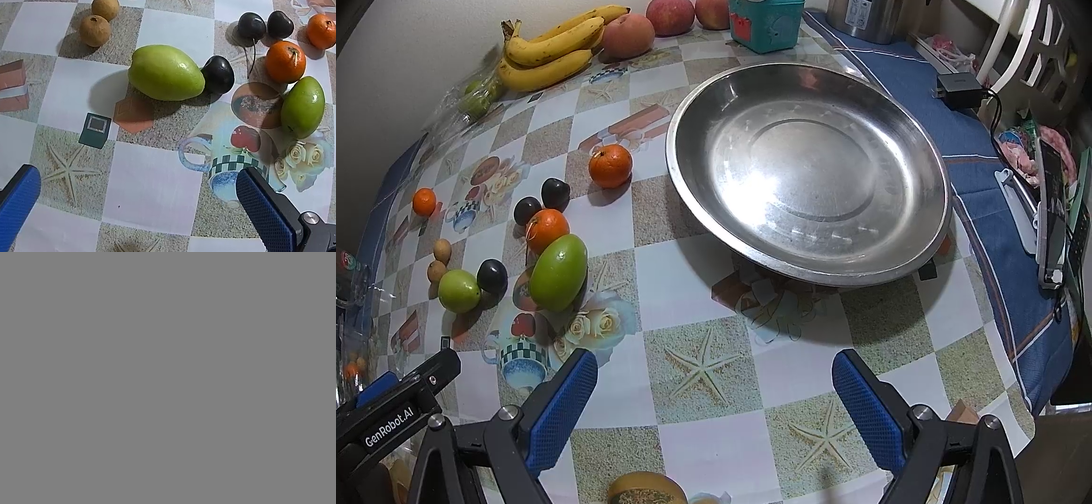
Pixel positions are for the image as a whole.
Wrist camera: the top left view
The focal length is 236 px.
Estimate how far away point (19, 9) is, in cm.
21.8
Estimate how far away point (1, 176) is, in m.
0.166
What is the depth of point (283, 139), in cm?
16.6
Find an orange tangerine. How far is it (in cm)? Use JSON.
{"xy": [285, 61], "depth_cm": 15.7}
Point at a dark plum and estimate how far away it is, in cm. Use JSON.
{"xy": [218, 75], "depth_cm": 16.3}
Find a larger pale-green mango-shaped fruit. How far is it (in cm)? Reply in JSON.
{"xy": [165, 77], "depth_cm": 15.3}
